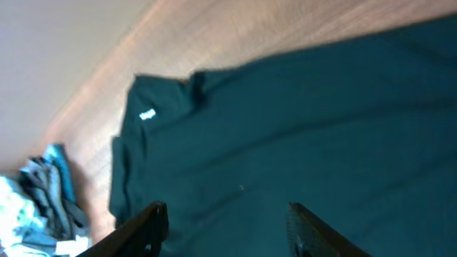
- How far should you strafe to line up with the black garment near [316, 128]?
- Lining my fingers up with the black garment near [316, 128] takes a sideways move of 11.3 cm to the right.
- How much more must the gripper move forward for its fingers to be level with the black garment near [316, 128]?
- The gripper's remaining advance to be level with the black garment near [316, 128] is 19.6 cm.
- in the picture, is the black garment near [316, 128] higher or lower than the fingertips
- The black garment near [316, 128] is higher in the picture.
